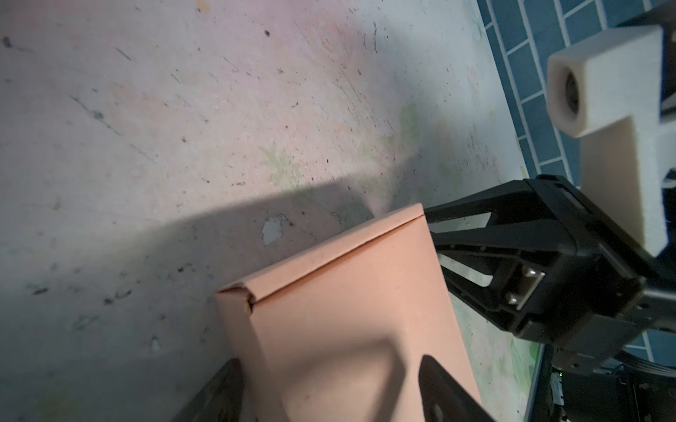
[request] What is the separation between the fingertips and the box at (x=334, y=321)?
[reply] Close to 25mm.
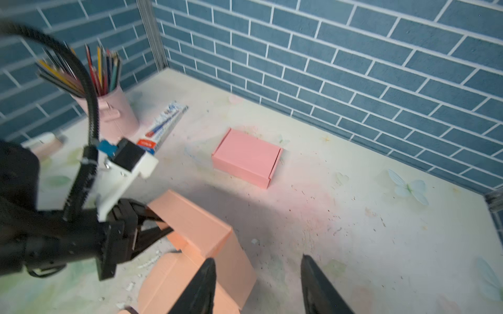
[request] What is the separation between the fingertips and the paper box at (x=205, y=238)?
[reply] Close to 108mm.
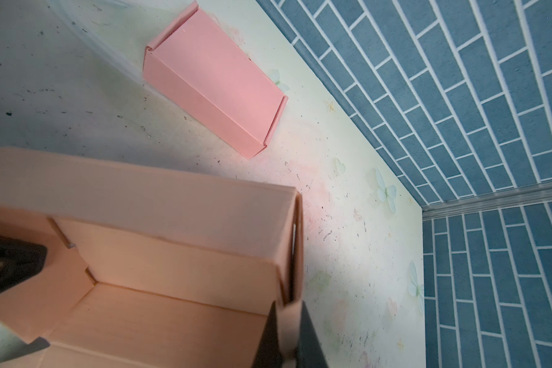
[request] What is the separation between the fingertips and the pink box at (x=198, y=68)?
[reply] Close to 249mm.
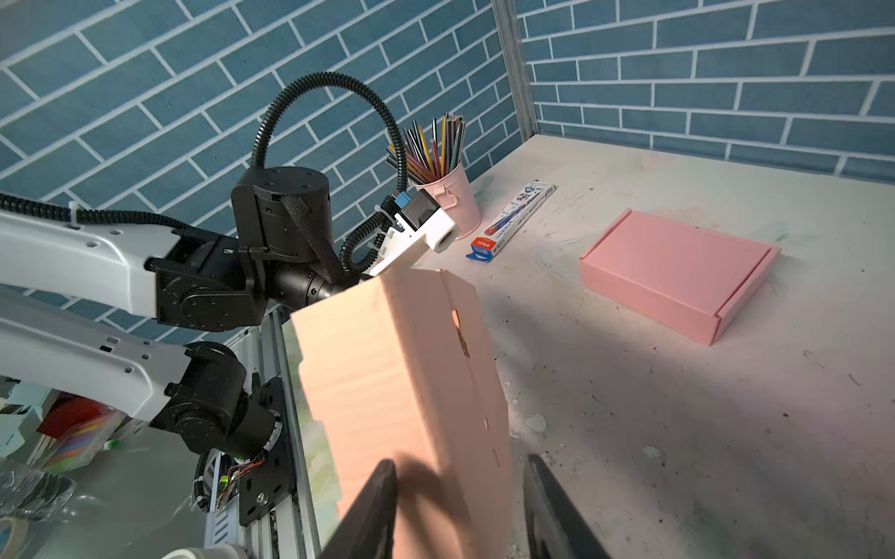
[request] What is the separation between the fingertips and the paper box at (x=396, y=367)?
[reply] Close to 34mm.
